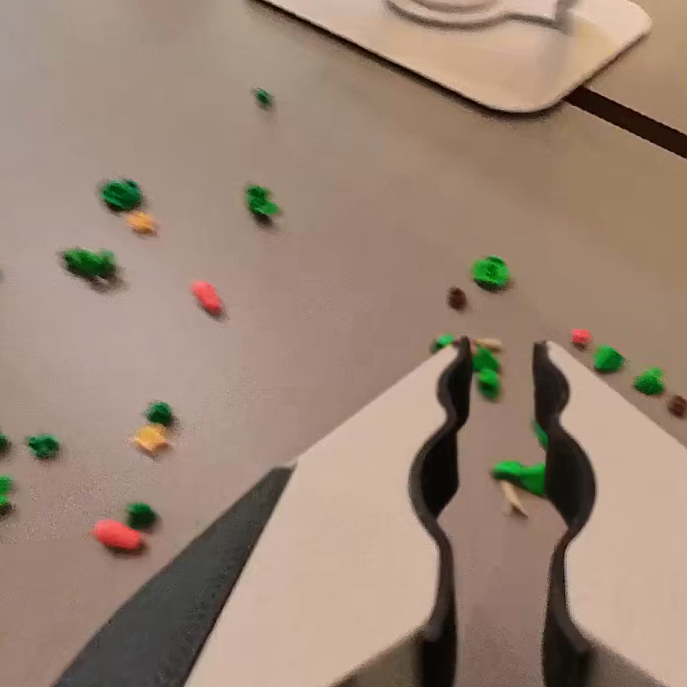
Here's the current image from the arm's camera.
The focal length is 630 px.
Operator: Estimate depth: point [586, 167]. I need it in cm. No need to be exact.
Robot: 31
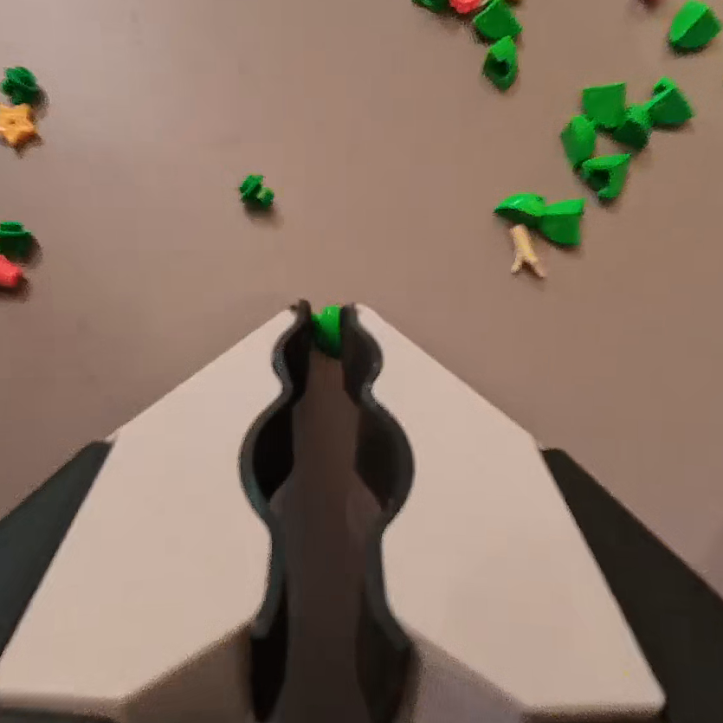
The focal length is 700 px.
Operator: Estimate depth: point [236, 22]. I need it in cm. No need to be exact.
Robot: 17
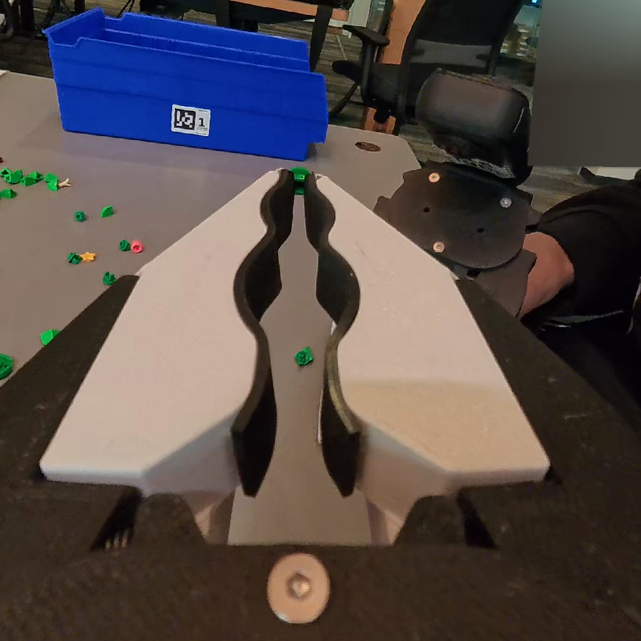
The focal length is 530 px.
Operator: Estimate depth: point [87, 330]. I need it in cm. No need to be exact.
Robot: 8
